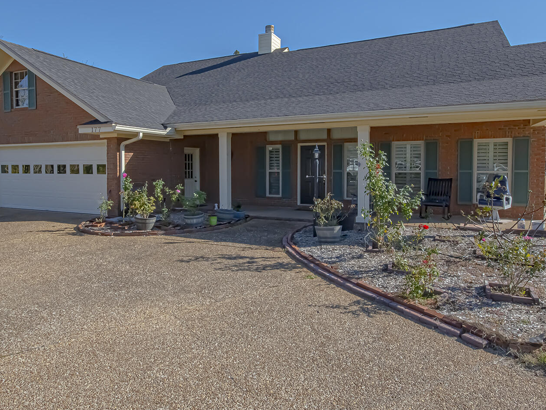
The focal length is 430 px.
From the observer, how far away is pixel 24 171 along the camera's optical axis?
527 inches

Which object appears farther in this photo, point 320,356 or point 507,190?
point 507,190

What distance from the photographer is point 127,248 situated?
8.15 metres

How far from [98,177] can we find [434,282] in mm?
9701

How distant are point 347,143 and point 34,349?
10288mm

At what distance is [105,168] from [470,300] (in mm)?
10079

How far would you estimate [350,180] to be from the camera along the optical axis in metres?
12.6

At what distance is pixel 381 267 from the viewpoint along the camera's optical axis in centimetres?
647

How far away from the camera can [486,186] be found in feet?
29.5

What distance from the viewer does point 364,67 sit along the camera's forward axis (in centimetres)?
1304

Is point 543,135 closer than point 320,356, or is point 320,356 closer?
point 320,356

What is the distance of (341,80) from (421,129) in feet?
8.76

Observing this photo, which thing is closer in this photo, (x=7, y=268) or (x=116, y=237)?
(x=7, y=268)

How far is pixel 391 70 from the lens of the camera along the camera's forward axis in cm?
1231

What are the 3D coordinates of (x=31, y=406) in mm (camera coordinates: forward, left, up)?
(2905, 1664, -1381)

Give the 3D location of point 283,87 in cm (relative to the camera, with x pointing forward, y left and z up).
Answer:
(1307, -32, 366)

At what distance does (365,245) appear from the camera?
7845 mm

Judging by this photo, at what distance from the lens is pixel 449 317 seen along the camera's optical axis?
457cm

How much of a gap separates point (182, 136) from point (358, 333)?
9633mm

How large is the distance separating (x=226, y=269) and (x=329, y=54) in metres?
10.7

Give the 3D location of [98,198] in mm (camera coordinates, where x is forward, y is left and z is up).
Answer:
(12127, 5107, 204)

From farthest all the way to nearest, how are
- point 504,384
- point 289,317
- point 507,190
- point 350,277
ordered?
point 507,190
point 350,277
point 289,317
point 504,384

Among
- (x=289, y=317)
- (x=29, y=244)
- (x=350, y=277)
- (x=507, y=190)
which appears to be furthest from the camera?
(x=507, y=190)
